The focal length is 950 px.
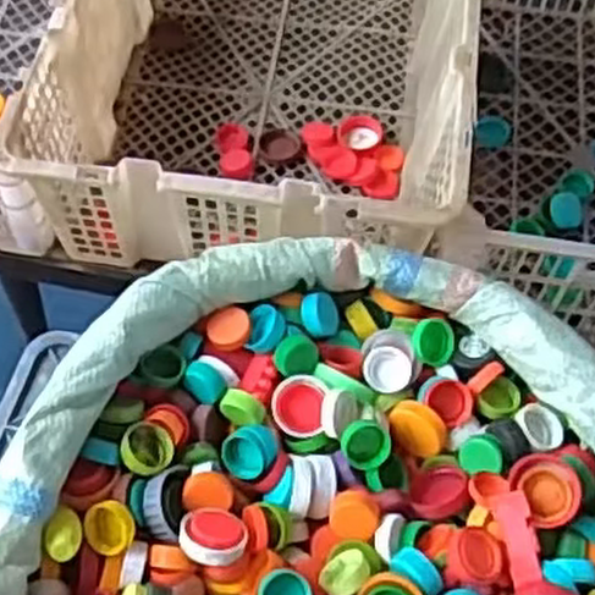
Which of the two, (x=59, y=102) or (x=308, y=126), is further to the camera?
(x=308, y=126)

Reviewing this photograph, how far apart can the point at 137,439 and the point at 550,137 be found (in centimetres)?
53.3

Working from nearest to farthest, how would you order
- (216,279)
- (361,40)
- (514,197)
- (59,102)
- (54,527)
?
(54,527) → (216,279) → (59,102) → (514,197) → (361,40)

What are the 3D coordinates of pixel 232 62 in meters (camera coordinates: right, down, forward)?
(-0.066, -0.241, 0.955)

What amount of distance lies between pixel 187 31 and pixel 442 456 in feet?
1.80

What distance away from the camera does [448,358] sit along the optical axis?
0.67 metres

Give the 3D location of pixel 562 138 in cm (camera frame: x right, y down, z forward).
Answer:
(25.6, -15.5, 92.8)

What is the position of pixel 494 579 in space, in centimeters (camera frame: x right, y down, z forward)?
(11.5, 16.5, 58.3)

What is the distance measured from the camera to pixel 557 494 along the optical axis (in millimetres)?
592

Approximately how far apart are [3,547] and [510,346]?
0.34 metres

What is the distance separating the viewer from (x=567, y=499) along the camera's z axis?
0.59 meters

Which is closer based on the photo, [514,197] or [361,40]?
[514,197]

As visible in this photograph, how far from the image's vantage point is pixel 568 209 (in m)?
0.87

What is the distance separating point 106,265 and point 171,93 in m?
0.20

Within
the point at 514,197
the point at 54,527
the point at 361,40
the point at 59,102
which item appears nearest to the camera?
the point at 54,527

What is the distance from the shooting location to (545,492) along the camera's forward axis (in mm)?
596

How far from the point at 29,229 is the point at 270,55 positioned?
0.32 metres

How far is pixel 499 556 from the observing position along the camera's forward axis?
0.59 m

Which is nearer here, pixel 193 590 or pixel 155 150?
pixel 193 590

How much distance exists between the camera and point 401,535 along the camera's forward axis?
604 millimetres

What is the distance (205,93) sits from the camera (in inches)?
36.67

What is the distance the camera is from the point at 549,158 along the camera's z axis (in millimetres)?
913

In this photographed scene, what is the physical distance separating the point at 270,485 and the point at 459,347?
0.543 feet
